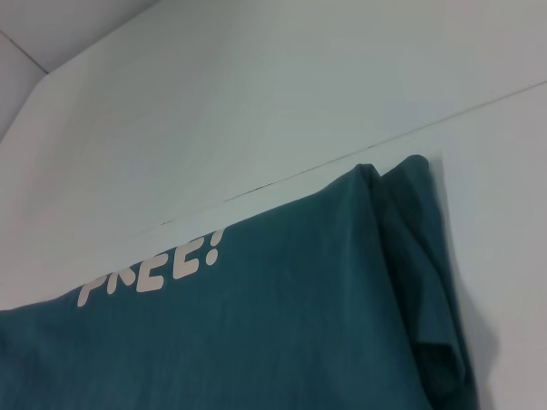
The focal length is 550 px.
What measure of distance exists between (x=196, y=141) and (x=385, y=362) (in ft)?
1.254

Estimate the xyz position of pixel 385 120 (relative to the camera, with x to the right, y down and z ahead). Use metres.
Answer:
(0.089, -0.067, 0.434)

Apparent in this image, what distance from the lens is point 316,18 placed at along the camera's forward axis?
0.613 m

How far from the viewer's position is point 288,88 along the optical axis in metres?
0.556

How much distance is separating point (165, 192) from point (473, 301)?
362 millimetres

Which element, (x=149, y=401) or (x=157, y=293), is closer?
(x=149, y=401)

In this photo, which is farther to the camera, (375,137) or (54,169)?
(54,169)

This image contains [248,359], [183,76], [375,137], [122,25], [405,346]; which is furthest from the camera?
[122,25]

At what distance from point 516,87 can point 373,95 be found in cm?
12.2

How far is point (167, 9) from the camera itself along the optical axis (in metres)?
0.965

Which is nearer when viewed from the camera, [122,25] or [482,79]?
[482,79]

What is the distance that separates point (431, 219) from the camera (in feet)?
1.112

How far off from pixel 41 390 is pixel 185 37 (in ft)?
1.769

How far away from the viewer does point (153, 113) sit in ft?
2.376

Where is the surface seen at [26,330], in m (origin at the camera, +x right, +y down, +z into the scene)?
(-0.251, 0.128, 0.567)

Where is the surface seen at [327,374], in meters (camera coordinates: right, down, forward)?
(0.031, 0.096, 0.313)

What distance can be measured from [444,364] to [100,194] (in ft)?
1.642

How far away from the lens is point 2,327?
60.5 centimetres

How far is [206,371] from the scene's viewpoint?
14.69 inches

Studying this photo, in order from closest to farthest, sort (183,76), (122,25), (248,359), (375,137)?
1. (248,359)
2. (375,137)
3. (183,76)
4. (122,25)

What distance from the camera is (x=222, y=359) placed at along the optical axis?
369mm

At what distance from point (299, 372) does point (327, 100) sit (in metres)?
0.263

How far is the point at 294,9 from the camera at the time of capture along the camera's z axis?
2.160 ft
